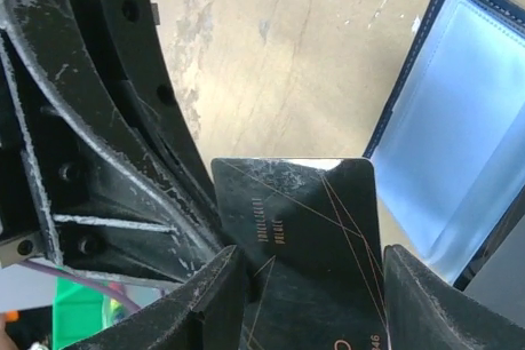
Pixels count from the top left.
Along the tool's pointing axis, how far past the tip is the dark credit card near 296,205, in cm?
0.7 cm.
Check whether the wallet sits less than 12 cm away from the jaw tips.
Yes.
Compute the lateral displacement of the dark credit card near 296,205 from the center of the fingertips. Report lengths in cm.
0.5 cm to the left.
